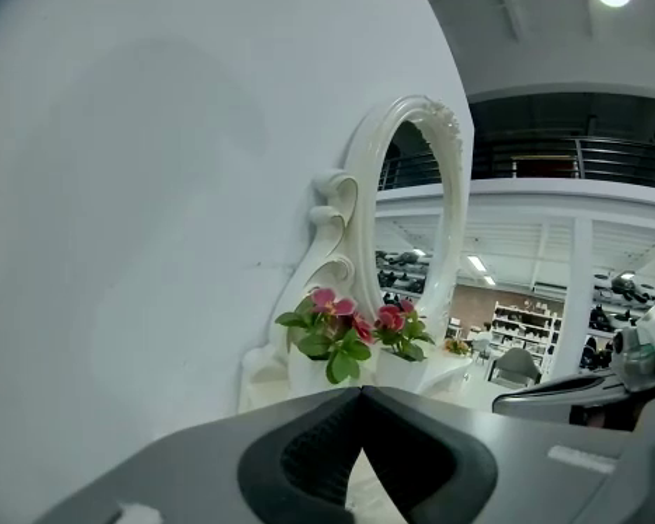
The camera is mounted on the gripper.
- depth to the spot at (215, 282): 25.4 centimetres
- depth order the spot at (293, 168) vs the spot at (199, 280) - farther: the spot at (293, 168)
- the spot at (518, 209) distance from viewpoint: 195.1 centimetres
- the spot at (476, 194) distance to camera: 236.8 centimetres
- camera depth of the spot at (528, 157): 211.6 centimetres
